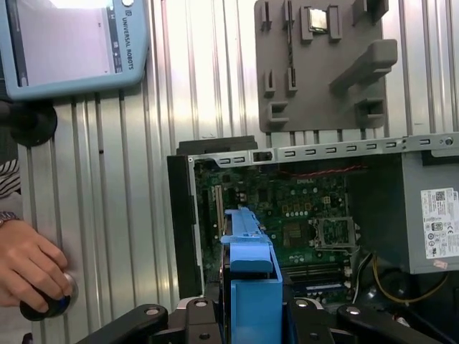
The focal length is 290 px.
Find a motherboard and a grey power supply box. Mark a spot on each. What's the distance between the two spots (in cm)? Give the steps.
Motherboard: at (287, 214), depth: about 44.8 cm
Grey power supply box: at (429, 214), depth: about 31.7 cm
Gap across the image: about 13.4 cm
Depth gap = 44.8 - 31.7 = 13.1 cm
Distance = sqrt(gap across the image^2 + depth gap^2) = sqrt(13.4^2 + 13.1^2) = 18.7 cm
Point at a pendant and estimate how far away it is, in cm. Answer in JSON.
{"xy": [68, 43], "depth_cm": 43.9}
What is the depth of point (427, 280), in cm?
43.6
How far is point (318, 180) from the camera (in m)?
0.456
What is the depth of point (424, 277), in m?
0.442
